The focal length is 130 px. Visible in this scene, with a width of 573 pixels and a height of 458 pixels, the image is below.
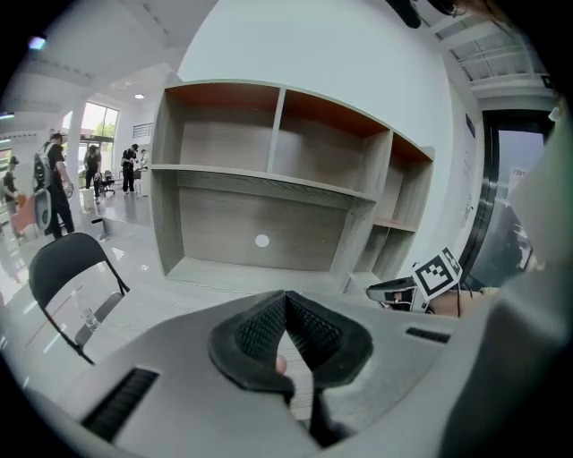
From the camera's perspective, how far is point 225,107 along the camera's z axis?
1.038ft

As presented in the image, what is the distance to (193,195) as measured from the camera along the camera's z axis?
0.399 meters

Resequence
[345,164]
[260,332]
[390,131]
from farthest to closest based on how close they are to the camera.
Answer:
[345,164], [390,131], [260,332]

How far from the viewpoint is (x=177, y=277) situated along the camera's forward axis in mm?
362

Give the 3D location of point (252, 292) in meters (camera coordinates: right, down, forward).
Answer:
(-0.101, 0.205, 0.393)

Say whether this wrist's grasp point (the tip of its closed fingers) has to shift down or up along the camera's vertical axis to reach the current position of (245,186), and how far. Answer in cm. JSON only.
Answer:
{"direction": "up", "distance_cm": 18.0}

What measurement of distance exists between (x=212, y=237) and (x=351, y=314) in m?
0.499

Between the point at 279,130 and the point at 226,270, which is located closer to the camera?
the point at 279,130

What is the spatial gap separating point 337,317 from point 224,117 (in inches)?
20.42

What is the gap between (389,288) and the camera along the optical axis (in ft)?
0.737

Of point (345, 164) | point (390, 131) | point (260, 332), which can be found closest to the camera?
point (260, 332)

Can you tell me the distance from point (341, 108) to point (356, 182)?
25.3 centimetres

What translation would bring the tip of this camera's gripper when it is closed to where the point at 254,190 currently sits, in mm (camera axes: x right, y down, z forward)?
(-104, -167, 301)

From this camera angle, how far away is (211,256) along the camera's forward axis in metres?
0.483

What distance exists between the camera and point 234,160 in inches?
15.06

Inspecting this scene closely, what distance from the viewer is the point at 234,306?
2.83 inches

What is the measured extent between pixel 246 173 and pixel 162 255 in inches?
14.32

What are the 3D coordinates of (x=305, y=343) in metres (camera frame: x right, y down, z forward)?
(0.014, 0.079, 0.073)

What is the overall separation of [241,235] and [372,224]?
0.431m

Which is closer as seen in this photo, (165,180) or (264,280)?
(165,180)

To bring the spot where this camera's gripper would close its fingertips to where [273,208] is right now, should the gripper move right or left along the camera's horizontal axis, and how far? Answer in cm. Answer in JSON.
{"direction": "left", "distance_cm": 4.8}

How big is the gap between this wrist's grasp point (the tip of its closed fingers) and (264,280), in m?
0.382

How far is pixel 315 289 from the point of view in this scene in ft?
1.477

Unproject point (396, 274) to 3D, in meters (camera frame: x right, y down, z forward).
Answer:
(0.475, 0.203, 0.467)

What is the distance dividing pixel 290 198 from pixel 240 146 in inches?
9.01

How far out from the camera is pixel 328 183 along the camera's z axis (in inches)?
17.42
